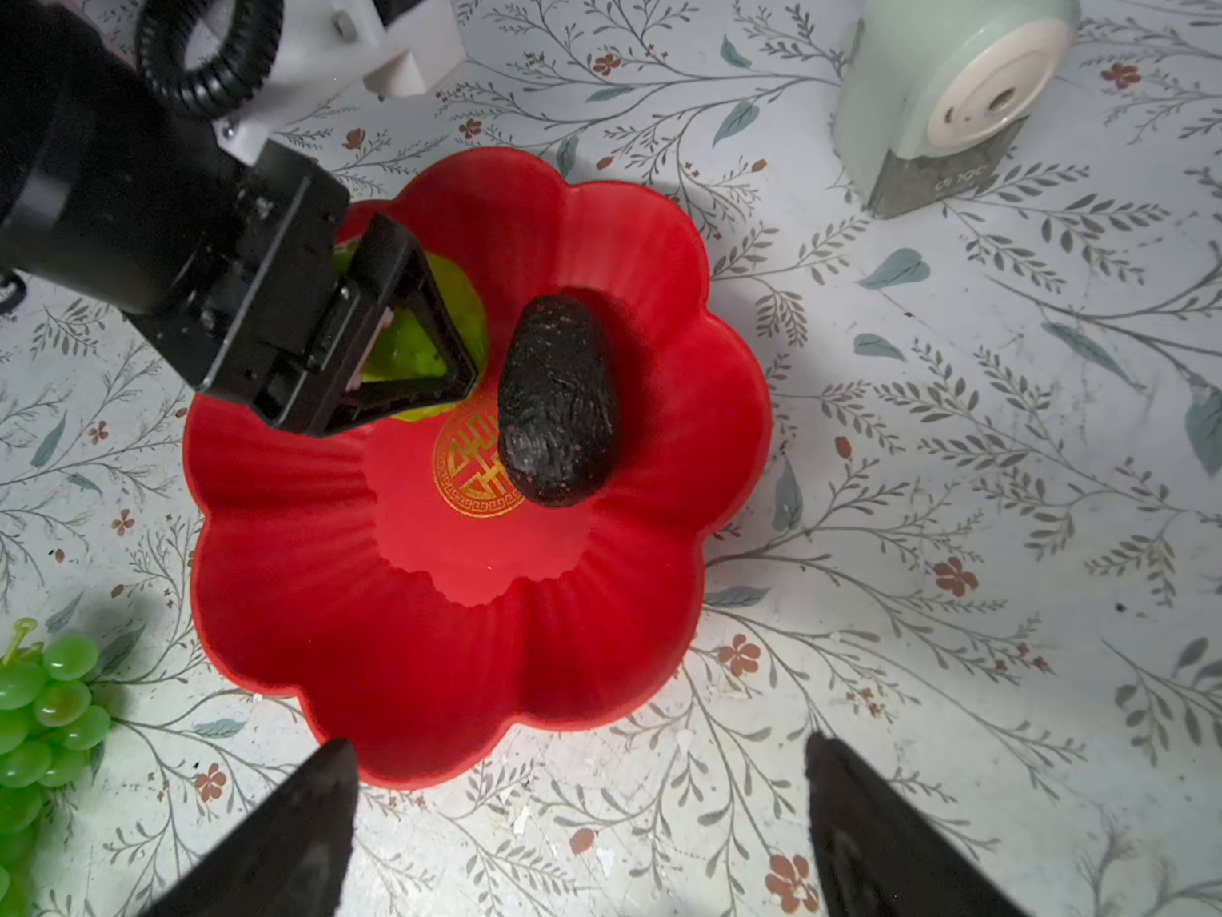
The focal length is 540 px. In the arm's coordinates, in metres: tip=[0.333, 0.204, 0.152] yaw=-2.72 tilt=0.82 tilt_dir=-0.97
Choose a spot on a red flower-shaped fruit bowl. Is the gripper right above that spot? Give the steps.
Red flower-shaped fruit bowl: at (450, 612)
Going straight down, the gripper lands at: (631, 720)
Gap right in the image ≈ -0.086 m
Gap up in the image ≈ 0.038 m
Image right, in the arm's axes = (cos(yaw), sin(yaw)) = (cos(-2.72), sin(-2.72)) = (-0.912, -0.409)
Image up, in the arm's axes = (-sin(yaw), cos(yaw)) = (0.409, -0.912)
Move = gap right · image right + gap up · image up = -0.086 · (-0.912, -0.409) + 0.038 · (0.409, -0.912) = (0.094, 0.001) m
Target = tip + move = (0.333, 0.204) + (0.094, 0.001) = (0.427, 0.205) m
Distance to move = √(0.094² + 0.001²) = 0.094 m
Lined up (within 0.02 m)? 0.094 ≥ 0.02, so no
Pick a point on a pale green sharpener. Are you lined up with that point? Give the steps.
Pale green sharpener: at (952, 59)
Going straight down, the gripper lands at: (631, 720)
Gap right in the image ≈ 0.126 m
Gap up in the image ≈ 0.203 m
Image right, in the arm's axes = (cos(yaw), sin(yaw)) = (cos(-2.72), sin(-2.72)) = (-0.912, -0.409)
Image up, in the arm's axes = (-sin(yaw), cos(yaw)) = (0.409, -0.912)
Move = gap right · image right + gap up · image up = 0.126 · (-0.912, -0.409) + 0.203 · (0.409, -0.912) = (-0.032, -0.237) m
Target = tip + move = (0.333, 0.204) + (-0.032, -0.237) = (0.301, -0.033) m
Distance to move = √((-0.032)² + (-0.237)²) = 0.239 m
Lined up (within 0.02 m)? 0.239 ≥ 0.02, so no
